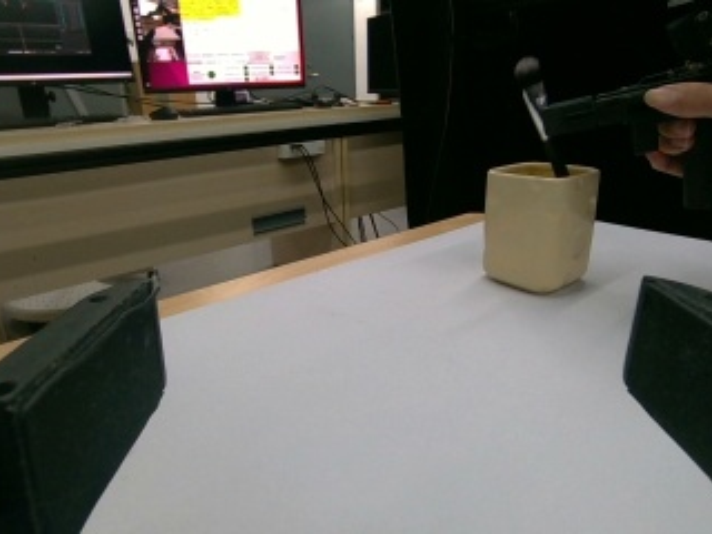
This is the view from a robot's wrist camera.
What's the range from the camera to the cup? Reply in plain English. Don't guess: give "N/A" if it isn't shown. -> About 43.2 cm.
